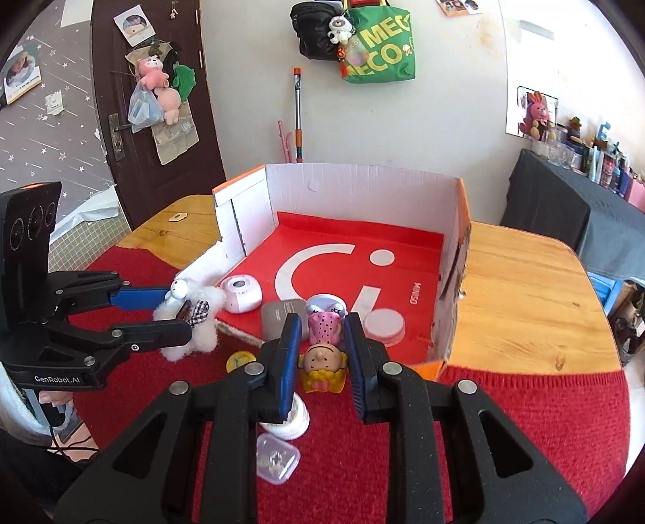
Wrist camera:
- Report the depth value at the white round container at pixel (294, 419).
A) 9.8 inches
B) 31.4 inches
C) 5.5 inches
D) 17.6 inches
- C
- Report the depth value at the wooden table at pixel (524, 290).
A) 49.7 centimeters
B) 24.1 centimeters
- B
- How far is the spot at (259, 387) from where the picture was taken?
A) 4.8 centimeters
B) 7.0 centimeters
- B
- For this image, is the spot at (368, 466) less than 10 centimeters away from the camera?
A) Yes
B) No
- B
